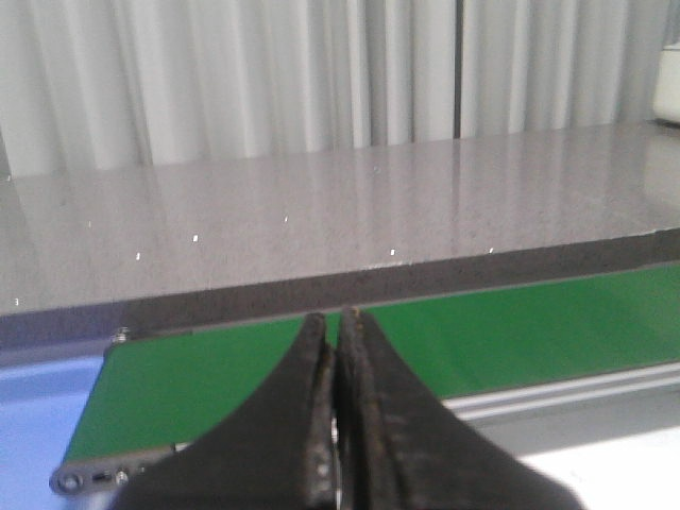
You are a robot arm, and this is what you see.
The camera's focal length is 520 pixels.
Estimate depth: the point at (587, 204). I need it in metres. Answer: Roughly 0.717 m.
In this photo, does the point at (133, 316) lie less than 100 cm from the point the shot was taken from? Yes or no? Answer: yes
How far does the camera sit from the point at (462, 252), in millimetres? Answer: Estimated at 583 mm.
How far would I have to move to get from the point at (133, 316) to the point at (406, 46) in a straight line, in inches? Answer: 33.8 in
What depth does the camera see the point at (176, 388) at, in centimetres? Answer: Somewhere near 42.3 cm.
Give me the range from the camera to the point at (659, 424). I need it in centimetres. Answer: 45.0 cm from the camera.
